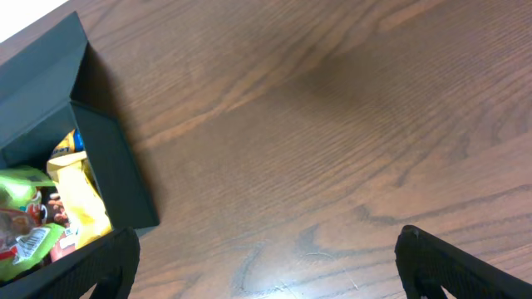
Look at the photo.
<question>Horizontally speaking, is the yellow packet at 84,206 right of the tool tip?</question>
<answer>No.</answer>
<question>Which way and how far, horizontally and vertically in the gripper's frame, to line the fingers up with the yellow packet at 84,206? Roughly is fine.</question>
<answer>0.21m left and 0.12m down.</answer>
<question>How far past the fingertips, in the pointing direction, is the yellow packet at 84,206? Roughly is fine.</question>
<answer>0.18m.</answer>
